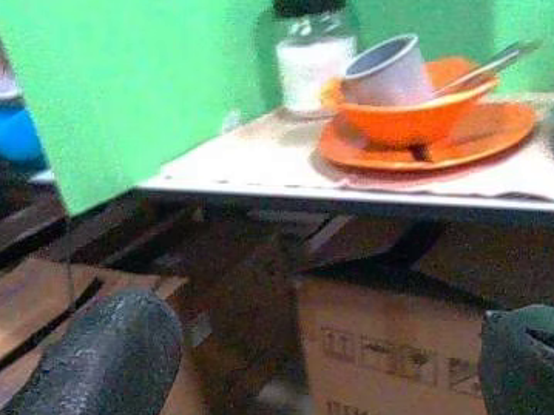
**Question:** Which is further off, pixel (256, 256) or pixel (107, 380)? Answer in a sentence.
**Answer:** Pixel (256, 256) is deeper.

**Question:** What distance separates pixel (320, 50) from the camera? Tell me briefly.
**Answer:** Approximately 806 millimeters.

**Question:** How far off is pixel (131, 357) from whoever took this picture? Tell me briefly.
**Answer:** Maybe 80 millimeters.

**Question:** Guess how far pixel (152, 142) is from the lens. Tell me briefly.
**Answer:** Estimated at 724 millimeters.

**Question:** depth from camera for pixel (219, 307)
Answer in a sentence.
**Answer:** I'd say 1112 millimeters.

**Question:** i need the depth for pixel (238, 295)
Answer in a sentence.
**Answer:** I'd say 1155 millimeters.

